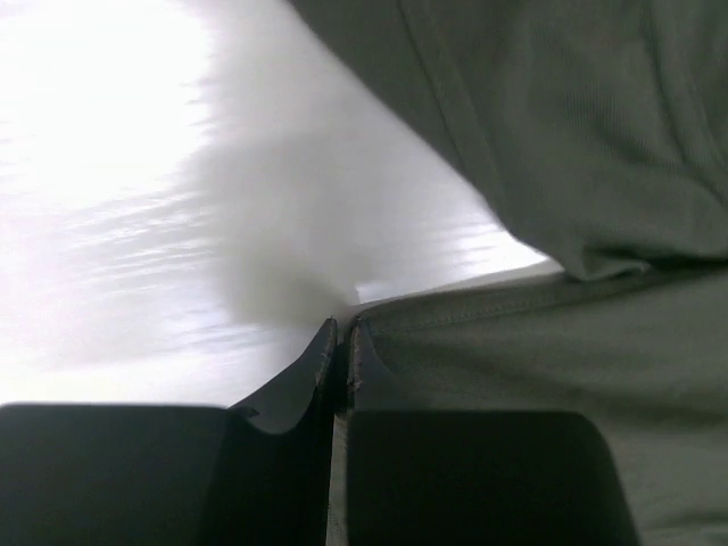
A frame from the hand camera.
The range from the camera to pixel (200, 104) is 4.6 in.
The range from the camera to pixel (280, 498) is 2.2 in.
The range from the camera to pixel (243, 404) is 3.2 in.
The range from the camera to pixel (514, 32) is 4.6 in.
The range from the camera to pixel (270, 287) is 5.7 in.
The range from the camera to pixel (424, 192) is 5.5 in.
